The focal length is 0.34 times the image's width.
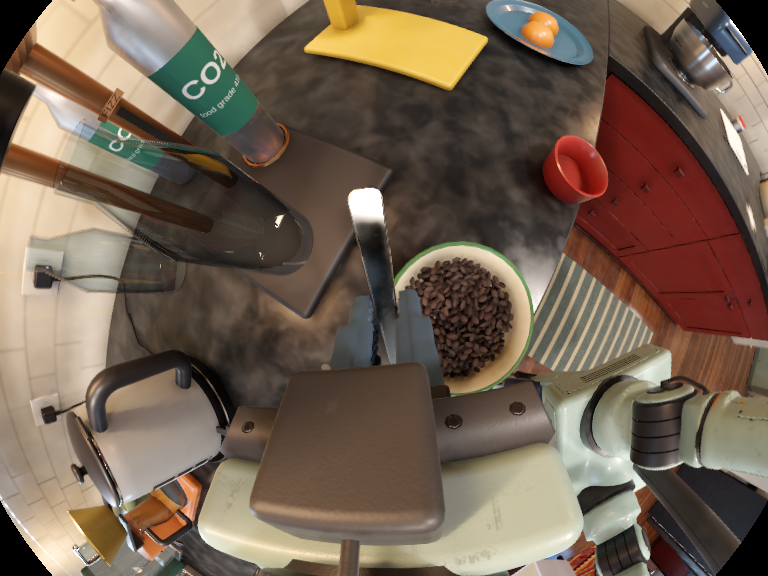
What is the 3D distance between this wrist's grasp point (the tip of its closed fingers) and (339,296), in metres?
0.15

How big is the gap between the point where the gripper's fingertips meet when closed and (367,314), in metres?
0.03

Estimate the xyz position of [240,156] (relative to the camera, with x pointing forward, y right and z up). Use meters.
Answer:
(0.302, -0.202, 0.185)

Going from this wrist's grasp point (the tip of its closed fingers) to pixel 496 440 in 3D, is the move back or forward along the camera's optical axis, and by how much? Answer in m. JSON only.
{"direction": "back", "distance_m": 0.105}

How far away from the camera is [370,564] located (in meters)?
0.03

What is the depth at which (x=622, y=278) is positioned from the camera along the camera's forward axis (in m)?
1.09

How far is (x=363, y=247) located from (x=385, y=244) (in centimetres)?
1.1

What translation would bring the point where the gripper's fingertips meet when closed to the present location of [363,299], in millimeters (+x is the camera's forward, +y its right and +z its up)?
(-10, -14, 8)

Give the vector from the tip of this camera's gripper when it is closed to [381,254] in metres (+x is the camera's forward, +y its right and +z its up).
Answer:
(-0.023, -0.004, 0.032)

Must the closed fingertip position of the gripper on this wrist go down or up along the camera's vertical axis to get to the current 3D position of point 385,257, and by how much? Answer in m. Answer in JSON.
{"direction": "up", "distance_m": 0.030}

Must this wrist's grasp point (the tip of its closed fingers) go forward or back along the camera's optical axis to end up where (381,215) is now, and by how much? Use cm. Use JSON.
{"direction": "back", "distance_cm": 3.3}

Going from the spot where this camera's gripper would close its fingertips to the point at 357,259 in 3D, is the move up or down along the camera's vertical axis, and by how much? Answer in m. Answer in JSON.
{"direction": "up", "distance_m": 0.047}

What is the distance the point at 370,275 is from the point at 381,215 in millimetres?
33

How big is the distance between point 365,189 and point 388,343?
9.2 centimetres

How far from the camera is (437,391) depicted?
0.265ft

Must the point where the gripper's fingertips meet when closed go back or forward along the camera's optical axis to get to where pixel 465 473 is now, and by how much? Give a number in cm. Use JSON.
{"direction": "back", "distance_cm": 11.1}

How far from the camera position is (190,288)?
0.33m

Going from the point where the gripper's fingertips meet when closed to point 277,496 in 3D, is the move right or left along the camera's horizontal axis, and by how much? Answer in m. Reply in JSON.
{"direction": "left", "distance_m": 0.019}

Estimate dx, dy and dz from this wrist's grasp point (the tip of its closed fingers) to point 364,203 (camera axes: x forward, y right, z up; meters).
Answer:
(-0.035, -0.012, 0.055)

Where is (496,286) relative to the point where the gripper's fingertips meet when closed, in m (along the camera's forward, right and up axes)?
(0.089, 0.109, 0.016)
